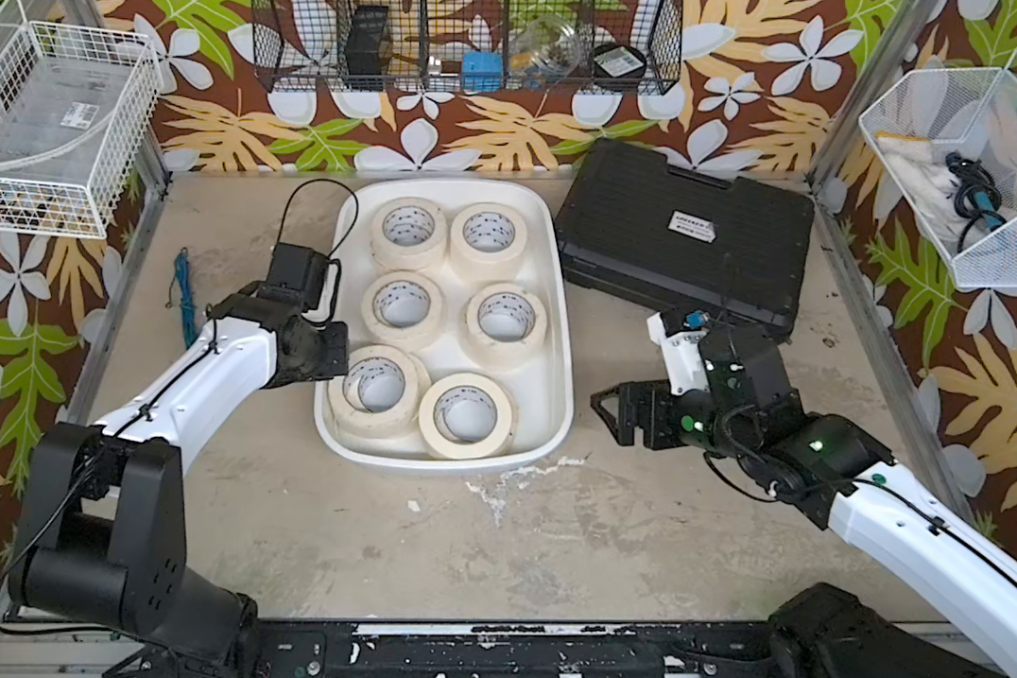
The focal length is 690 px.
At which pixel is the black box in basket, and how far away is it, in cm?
(367, 29), 101.8 cm
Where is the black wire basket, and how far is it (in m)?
(355, 28), 1.015 m
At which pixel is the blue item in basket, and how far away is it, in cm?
(483, 71), 96.9 cm
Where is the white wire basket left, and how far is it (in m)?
(61, 122), 0.796 m
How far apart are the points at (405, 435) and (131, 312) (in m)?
0.48
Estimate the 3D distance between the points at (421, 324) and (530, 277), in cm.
22.0
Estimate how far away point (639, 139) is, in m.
1.23
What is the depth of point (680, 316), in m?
0.73
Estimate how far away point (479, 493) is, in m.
0.88
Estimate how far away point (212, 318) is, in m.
0.64
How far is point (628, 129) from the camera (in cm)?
120.9
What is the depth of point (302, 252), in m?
0.73
